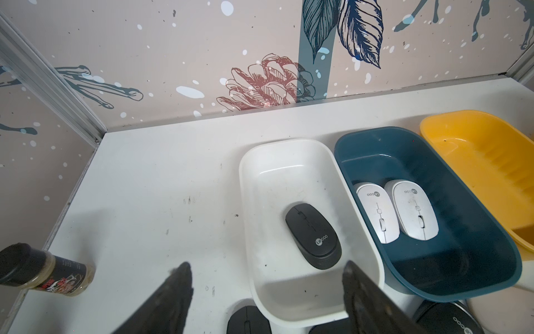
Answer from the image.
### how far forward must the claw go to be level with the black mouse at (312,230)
5.9 inches

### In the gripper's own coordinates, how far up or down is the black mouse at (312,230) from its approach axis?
4.9 inches down

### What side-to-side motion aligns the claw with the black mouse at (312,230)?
2.8 inches right

